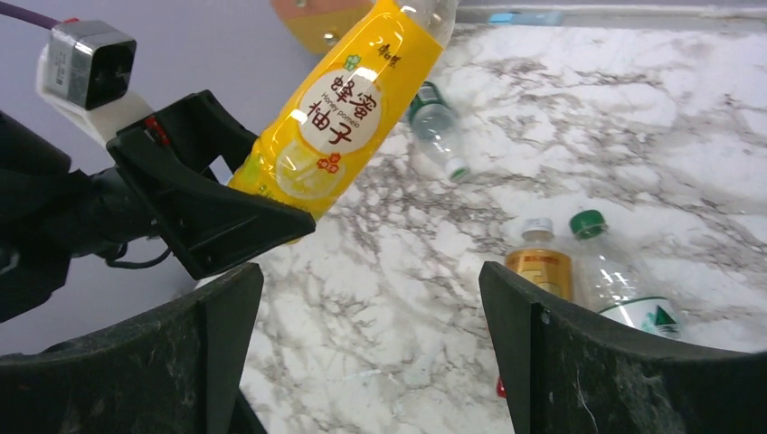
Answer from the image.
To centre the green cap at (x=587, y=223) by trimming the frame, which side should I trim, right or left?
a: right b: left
b
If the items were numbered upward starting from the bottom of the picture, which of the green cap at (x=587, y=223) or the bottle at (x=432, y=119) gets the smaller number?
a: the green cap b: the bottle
a
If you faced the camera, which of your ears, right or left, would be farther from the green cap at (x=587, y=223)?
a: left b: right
b
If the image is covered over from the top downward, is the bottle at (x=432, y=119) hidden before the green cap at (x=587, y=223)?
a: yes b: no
a
